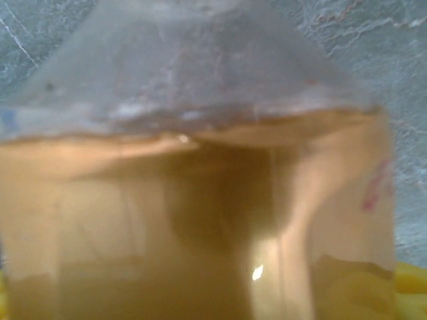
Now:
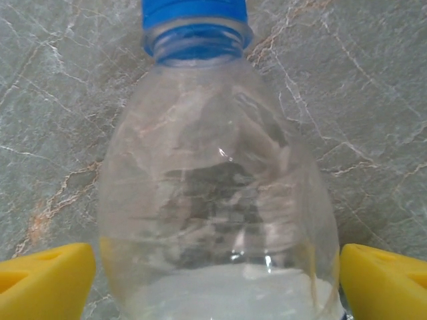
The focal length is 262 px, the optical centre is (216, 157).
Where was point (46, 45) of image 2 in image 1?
out of view
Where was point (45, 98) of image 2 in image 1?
out of view
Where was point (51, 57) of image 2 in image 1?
out of view
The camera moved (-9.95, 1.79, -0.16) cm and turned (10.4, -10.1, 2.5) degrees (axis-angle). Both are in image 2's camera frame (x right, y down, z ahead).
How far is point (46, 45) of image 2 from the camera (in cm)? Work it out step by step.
Match in image 1: out of view, so can't triangulate
Depth by eye ≈ 12.1 cm
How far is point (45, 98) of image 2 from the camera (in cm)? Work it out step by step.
Match in image 1: out of view, so can't triangulate
Depth by eye ≈ 12.1 cm
